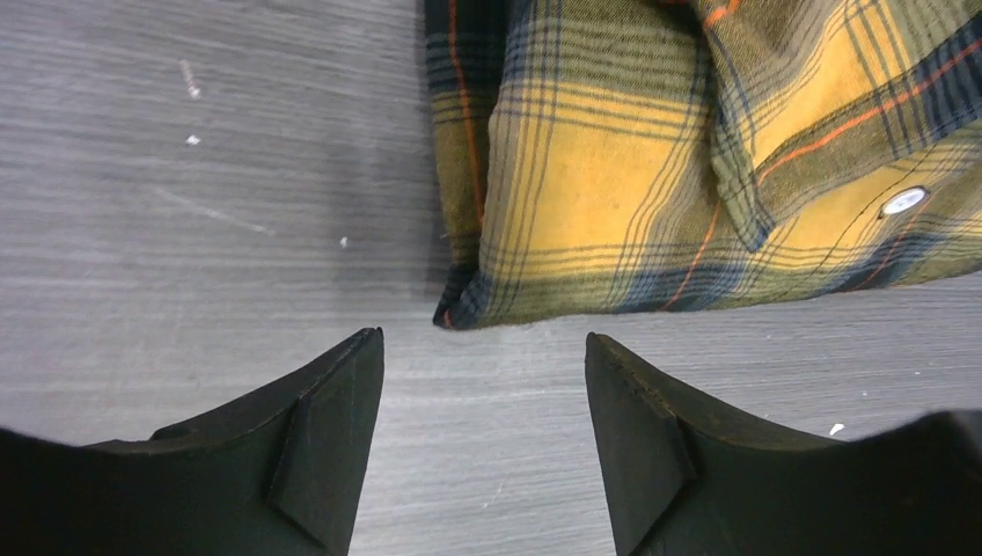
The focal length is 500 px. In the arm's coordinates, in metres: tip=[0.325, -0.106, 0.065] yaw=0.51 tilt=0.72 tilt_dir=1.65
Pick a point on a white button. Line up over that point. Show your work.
White button: pixel (908, 197)
Spot straight below the gripper: (464, 322)
Offset right in the picture ≈ 0.151 m
Offset up in the picture ≈ 0.040 m
Picture right, in the arm's axes = (cos(yaw), sin(yaw)) = (cos(0.51), sin(0.51)) = (0.873, 0.488)
Picture up, in the arm's axes = (-sin(yaw), cos(yaw)) = (-0.488, 0.873)
Move = offset right * picture right + offset up * picture up = 0.151 * (0.873, 0.488) + 0.040 * (-0.488, 0.873) = (0.112, 0.109) m
New position = tip + move = (0.325, -0.106) + (0.112, 0.109) = (0.437, 0.003) m
Distance to move = sqrt(0.112^2 + 0.109^2) = 0.156 m
Already lined up (within 0.02 m)? 0.156 >= 0.02, so no
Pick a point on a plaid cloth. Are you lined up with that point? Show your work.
Plaid cloth: pixel (683, 141)
Spot straight below the gripper: (464, 322)
Offset right in the picture ≈ 0.053 m
Offset up in the picture ≈ 0.058 m
Picture right, in the arm's axes = (cos(yaw), sin(yaw)) = (cos(0.51), sin(0.51)) = (0.873, 0.488)
Picture up, in the arm's axes = (-sin(yaw), cos(yaw)) = (-0.488, 0.873)
Move = offset right * picture right + offset up * picture up = 0.053 * (0.873, 0.488) + 0.058 * (-0.488, 0.873) = (0.018, 0.076) m
New position = tip + move = (0.325, -0.106) + (0.018, 0.076) = (0.343, -0.030) m
Distance to move = sqrt(0.018^2 + 0.076^2) = 0.078 m
Lined up (within 0.02 m)? 0.078 >= 0.02, so no
